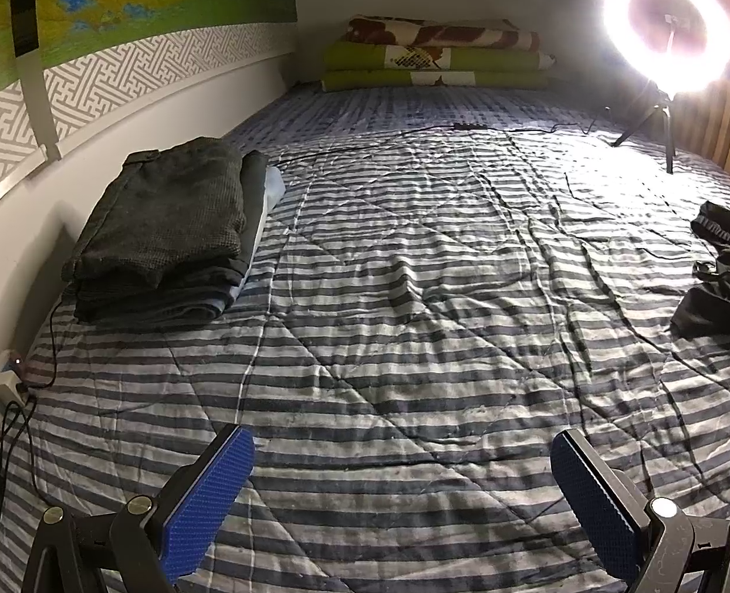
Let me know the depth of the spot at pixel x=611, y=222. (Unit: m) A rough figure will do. 0.37 m.
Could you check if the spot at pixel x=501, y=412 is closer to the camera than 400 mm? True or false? true
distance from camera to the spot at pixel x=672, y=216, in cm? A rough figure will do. Close to 37 cm.
